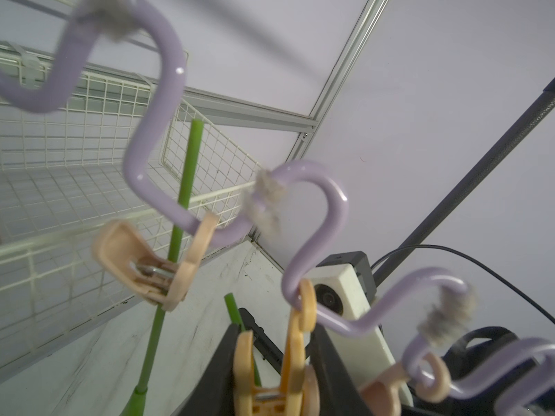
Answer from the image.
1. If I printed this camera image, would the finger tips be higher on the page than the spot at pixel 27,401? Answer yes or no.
yes
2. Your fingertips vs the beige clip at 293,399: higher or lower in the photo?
higher
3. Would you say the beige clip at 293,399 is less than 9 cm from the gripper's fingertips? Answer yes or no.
yes
